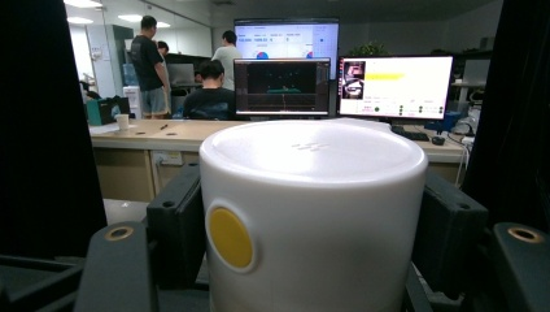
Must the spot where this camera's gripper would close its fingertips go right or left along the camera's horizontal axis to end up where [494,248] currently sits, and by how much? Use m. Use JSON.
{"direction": "right", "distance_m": 0.040}

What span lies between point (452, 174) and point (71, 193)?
1.701 m

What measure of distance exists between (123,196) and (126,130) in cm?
39.3

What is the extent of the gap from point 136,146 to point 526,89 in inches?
63.38

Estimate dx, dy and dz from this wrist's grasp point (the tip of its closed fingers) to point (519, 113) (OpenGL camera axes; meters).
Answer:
(0.700, 0.130, -0.700)

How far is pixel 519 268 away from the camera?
54 millimetres

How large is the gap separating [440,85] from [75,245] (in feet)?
6.390

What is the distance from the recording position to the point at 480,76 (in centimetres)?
328.5

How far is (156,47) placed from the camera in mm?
3279

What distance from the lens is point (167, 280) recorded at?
7.2 cm

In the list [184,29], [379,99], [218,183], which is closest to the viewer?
[218,183]

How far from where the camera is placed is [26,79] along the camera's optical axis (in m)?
1.011

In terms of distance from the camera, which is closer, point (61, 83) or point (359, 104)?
point (61, 83)

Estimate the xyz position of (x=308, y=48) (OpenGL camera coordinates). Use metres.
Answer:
(0.389, 1.258, -3.303)

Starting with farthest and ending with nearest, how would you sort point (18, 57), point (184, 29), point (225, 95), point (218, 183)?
point (184, 29)
point (225, 95)
point (18, 57)
point (218, 183)

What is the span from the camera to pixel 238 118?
6.614 feet

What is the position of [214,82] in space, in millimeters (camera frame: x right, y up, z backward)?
(-436, 534, -2047)

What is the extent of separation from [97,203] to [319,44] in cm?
287.0

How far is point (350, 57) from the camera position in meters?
1.672

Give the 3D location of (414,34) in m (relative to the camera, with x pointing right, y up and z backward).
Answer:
(2.157, 1.881, -4.337)

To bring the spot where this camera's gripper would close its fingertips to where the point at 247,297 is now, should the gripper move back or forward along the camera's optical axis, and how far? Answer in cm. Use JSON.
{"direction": "back", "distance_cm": 4.9}

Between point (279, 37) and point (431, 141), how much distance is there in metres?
2.375

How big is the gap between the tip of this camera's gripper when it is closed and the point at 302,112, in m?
1.722

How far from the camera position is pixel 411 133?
5.184ft

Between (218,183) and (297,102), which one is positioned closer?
(218,183)

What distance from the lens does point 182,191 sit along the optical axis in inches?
2.99

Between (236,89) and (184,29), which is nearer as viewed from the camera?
(236,89)
